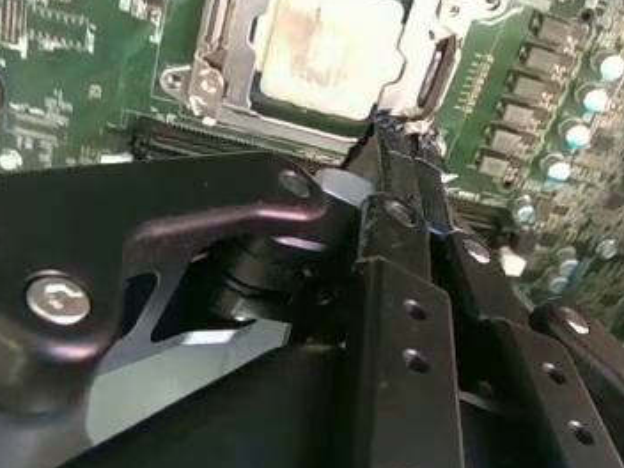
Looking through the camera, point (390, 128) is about 16 cm away.
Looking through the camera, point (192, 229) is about 9 cm away.
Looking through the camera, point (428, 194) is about 14 cm away.
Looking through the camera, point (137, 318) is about 9 cm away.
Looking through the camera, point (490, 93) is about 24 cm away.
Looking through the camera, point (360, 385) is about 8 cm away.
